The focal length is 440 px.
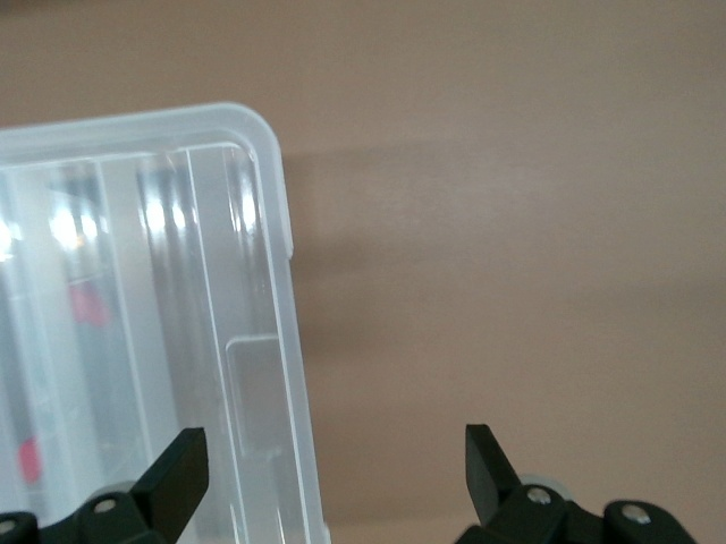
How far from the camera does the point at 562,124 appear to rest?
43.6 centimetres

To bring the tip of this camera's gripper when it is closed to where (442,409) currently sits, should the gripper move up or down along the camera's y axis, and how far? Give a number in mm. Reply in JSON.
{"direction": "down", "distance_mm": 88}

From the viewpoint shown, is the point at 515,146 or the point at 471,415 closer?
the point at 515,146

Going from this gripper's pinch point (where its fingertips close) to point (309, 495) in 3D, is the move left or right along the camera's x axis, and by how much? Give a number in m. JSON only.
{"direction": "left", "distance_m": 0.026}

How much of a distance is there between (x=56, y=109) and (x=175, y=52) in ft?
0.449

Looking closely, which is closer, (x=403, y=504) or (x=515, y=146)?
(x=515, y=146)

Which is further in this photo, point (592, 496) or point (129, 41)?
point (592, 496)

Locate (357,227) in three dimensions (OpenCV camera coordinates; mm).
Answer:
(-8, -48, 454)

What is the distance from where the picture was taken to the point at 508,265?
1.492ft

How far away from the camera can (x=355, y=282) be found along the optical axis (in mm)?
461

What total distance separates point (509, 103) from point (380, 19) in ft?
0.499

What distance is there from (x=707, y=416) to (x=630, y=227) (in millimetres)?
224

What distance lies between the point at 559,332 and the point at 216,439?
355mm

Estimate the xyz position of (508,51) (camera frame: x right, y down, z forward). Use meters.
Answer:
(0.141, -0.219, 0.429)

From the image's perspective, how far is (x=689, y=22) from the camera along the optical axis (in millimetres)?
422

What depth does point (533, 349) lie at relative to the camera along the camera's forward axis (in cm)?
46.4

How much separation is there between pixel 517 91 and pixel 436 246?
0.174 metres

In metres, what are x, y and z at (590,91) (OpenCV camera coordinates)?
(0.223, -0.181, 0.432)

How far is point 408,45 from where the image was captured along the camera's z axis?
1.414 ft

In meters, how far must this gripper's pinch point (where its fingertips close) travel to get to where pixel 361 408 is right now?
0.326

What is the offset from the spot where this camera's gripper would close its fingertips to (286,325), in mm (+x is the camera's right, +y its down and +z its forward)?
(-38, -28, 107)

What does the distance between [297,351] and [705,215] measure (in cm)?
43.6

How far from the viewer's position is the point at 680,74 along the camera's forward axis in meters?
0.427

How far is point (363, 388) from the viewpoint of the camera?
475mm

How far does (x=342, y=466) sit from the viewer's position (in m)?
0.485
